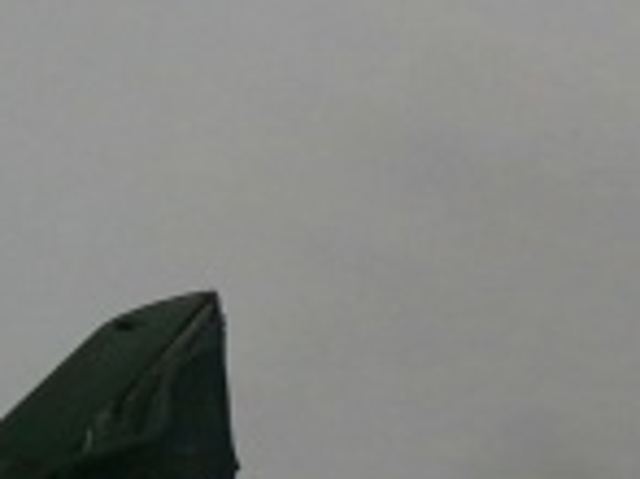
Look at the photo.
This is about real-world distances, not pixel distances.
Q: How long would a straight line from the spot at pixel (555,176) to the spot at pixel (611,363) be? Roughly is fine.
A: ~4 centimetres
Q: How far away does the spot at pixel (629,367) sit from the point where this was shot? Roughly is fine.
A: The camera is 15 centimetres from the spot at pixel (629,367).
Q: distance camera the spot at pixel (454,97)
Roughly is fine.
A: Estimated at 19 centimetres.
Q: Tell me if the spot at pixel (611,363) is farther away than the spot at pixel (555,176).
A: no
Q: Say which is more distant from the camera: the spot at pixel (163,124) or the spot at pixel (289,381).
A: The spot at pixel (163,124) is the farther one.
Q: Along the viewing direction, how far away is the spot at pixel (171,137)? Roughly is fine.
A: Close to 19 centimetres.
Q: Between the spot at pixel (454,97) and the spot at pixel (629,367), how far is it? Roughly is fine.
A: Roughly 7 centimetres.
